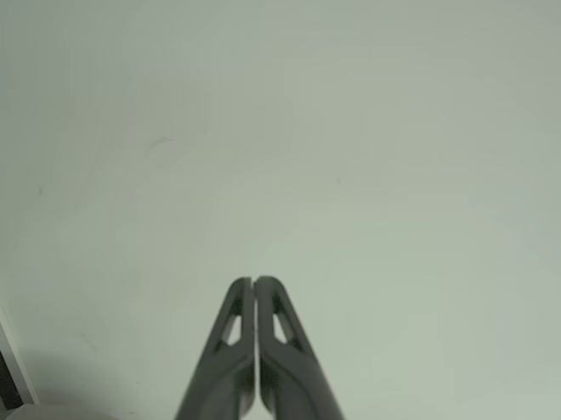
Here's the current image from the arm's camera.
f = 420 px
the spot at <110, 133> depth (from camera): 21 in.
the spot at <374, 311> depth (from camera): 27 in.
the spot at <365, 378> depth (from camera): 30 in.
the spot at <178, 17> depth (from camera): 19 in.
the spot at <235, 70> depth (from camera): 20 in.
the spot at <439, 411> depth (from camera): 31 in.
